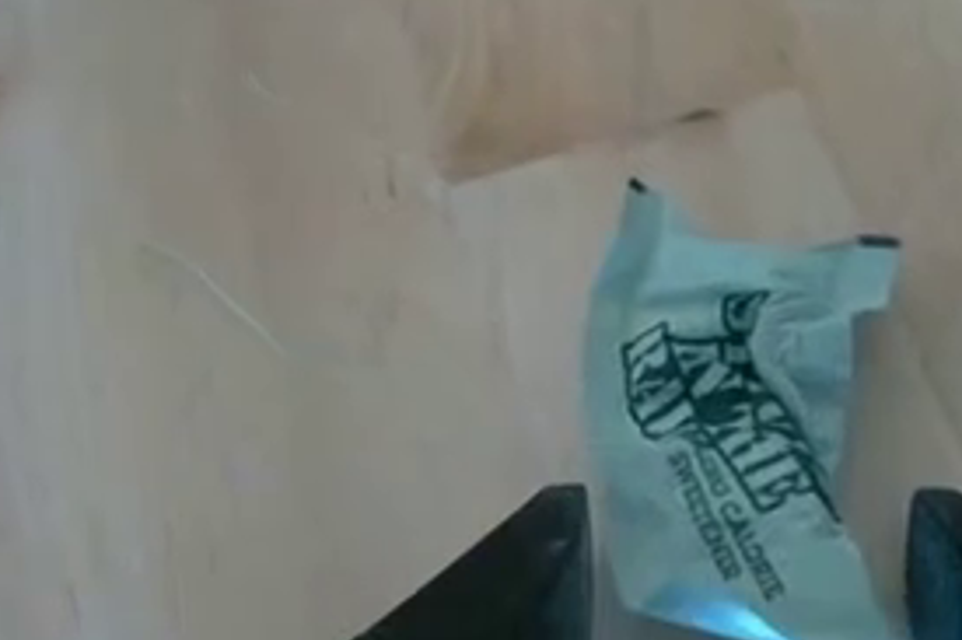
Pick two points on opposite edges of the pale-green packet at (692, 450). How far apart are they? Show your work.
Physical size ≈ 2.5 cm
Edge pixels: (589, 454), (845, 446)
Apparent size = sqrt((845 - 589)^2 + (454 - 446)^2) = 256 px
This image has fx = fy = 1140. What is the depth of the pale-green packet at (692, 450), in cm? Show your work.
Depth = focal length * physical size / apparent size = 1140 * 2.5 / 256 = 11.1 cm
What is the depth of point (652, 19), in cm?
13.9
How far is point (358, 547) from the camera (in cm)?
11.3
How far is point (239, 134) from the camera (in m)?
0.135
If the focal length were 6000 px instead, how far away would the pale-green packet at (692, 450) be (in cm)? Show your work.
Depth = focal length * physical size / apparent size = 6000 * 2.5 / 256 = 58.6 cm
